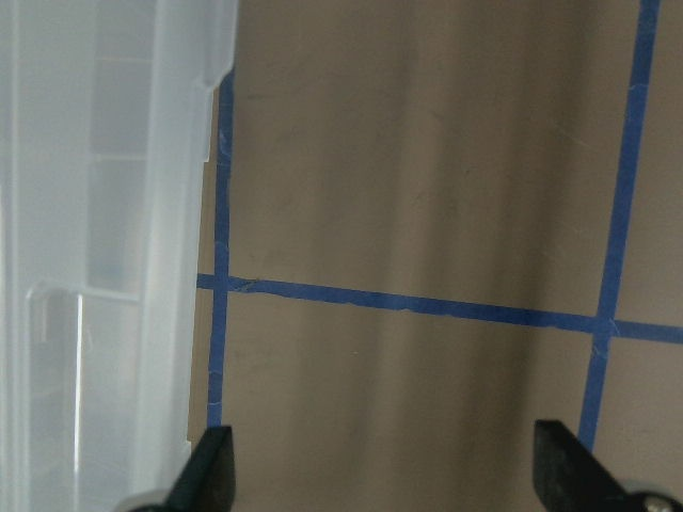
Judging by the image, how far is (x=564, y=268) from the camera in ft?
0.944

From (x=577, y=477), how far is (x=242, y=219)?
0.243m

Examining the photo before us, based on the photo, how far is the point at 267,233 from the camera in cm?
31.4

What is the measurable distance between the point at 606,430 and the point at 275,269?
223 millimetres

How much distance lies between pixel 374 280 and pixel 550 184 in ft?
0.382

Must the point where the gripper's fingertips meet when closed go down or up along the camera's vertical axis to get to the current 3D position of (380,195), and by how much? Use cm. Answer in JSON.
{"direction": "up", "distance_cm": 9.5}

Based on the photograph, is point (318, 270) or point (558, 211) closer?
point (558, 211)

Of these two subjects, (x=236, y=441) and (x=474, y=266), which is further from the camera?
(x=236, y=441)

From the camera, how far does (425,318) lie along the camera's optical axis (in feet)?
1.002

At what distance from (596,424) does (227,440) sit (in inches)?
9.71

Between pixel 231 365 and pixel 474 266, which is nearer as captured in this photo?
pixel 474 266

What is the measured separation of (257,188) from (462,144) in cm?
12.7

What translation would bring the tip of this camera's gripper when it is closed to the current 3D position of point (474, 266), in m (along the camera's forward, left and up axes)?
(0.136, -0.066, 0.053)

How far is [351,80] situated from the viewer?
0.957ft

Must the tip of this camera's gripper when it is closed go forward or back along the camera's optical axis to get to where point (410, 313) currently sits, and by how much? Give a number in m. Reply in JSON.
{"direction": "forward", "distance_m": 0.146}

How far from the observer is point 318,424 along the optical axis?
32.6 centimetres

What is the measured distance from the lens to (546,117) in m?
0.278

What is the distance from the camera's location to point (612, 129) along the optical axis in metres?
0.273

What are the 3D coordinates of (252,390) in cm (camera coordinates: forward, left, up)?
(33.1, 6.0, -8.9)

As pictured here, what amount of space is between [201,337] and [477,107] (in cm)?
22.6

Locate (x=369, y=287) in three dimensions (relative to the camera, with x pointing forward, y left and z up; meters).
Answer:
(0.308, -0.017, -0.019)

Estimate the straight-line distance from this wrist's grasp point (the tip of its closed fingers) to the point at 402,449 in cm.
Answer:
17.4

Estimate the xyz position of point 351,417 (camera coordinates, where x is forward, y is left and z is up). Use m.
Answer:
(0.322, -0.006, -0.104)

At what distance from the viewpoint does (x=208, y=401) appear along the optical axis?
0.337 metres

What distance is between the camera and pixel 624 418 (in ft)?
0.961
